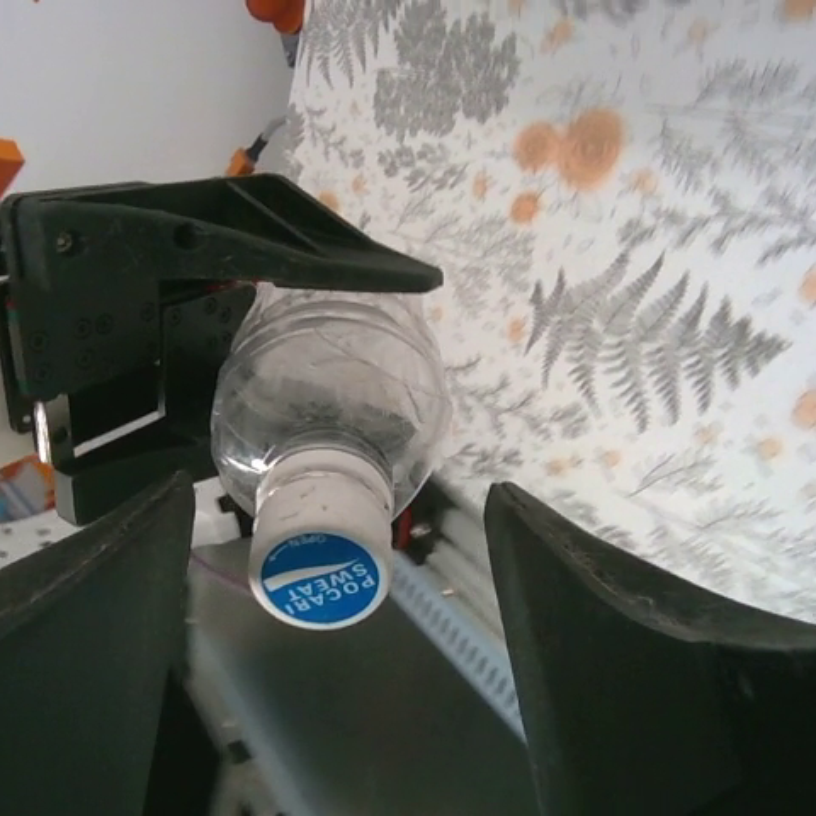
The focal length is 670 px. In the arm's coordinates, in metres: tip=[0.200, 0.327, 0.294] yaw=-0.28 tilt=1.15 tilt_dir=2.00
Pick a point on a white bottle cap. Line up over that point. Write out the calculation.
White bottle cap: at (322, 534)
Where the gripper would land: (338, 491)
Gap right in the image ≈ 0.014 m (measured parallel to the ground, though from here the point appears left of the landing spot)
Gap up in the image ≈ -0.004 m
Image right, in the arm's axes = (cos(yaw), sin(yaw)) = (cos(-0.28), sin(-0.28)) = (0.961, -0.276)
Image up, in the arm's axes = (-sin(yaw), cos(yaw)) = (0.276, 0.961)
Move = gap right · image right + gap up · image up = 0.014 · (0.961, -0.276) + (-0.004) · (0.276, 0.961) = (0.012, -0.008) m
Target = tip + move = (0.200, 0.327) + (0.012, -0.008) = (0.212, 0.319) m
Distance to move = √(0.012² + (-0.008)²) = 0.014 m
Lined up before the move (within 0.02 m)? 0.014 < 0.02, so yes
